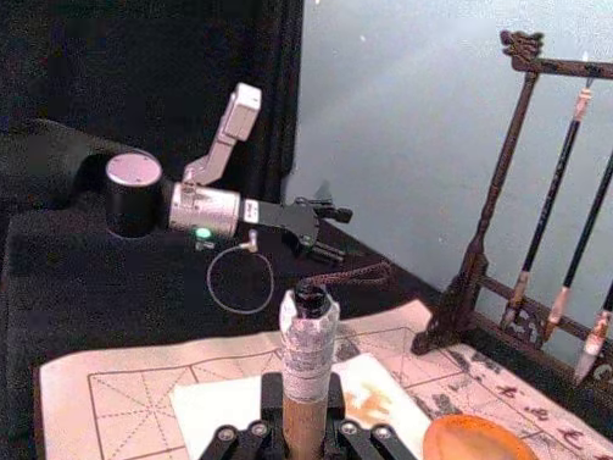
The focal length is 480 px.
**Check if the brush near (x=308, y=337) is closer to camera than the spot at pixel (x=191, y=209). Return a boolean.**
True

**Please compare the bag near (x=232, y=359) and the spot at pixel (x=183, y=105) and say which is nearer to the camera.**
Not visible.

